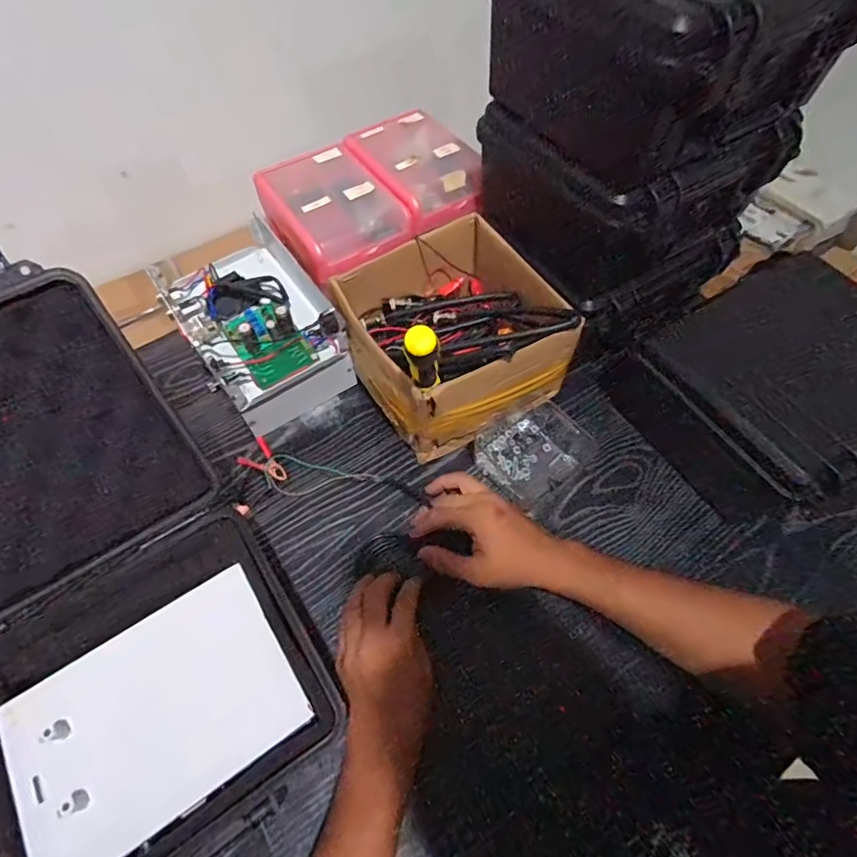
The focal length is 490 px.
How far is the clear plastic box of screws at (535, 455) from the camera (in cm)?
57.5
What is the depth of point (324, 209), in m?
0.583
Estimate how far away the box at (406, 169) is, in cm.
64.3
